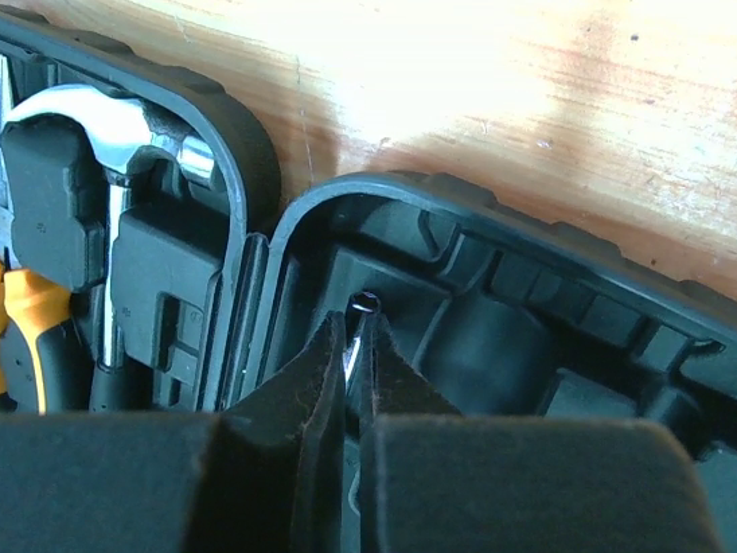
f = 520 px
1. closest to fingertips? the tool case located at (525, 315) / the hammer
The tool case is the closer one.
